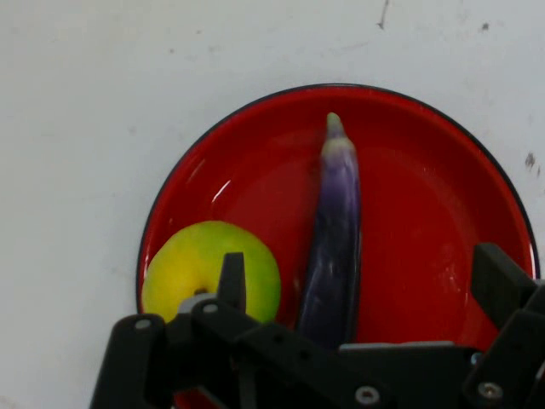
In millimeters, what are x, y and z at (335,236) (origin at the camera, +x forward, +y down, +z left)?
(333, 21, -40)

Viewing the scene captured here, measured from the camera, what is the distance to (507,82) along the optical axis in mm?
366

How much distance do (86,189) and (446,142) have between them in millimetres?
270

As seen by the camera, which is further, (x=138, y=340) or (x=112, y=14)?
(x=112, y=14)

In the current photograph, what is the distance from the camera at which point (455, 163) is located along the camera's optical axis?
0.333 metres

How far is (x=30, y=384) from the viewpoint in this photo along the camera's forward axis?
1.251 ft

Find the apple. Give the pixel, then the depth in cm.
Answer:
[200,273], 29.7 cm

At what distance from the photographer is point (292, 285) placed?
35.3cm

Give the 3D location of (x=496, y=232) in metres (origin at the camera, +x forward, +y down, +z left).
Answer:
(0.320, 0.017, -0.138)

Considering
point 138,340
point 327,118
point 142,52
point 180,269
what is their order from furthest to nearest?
point 142,52 → point 327,118 → point 180,269 → point 138,340

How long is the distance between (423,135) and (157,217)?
183 millimetres

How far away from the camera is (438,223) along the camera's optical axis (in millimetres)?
342

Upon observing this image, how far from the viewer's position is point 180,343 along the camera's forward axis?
131mm

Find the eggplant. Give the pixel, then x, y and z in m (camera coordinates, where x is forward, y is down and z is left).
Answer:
(334, 247), at (0.331, 0.028, -0.039)

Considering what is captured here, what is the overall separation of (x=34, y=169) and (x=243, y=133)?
181 mm

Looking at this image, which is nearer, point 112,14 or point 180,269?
point 180,269

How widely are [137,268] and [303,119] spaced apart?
15.4 cm

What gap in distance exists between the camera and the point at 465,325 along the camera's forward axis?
32.4cm

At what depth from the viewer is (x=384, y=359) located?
11.4 centimetres
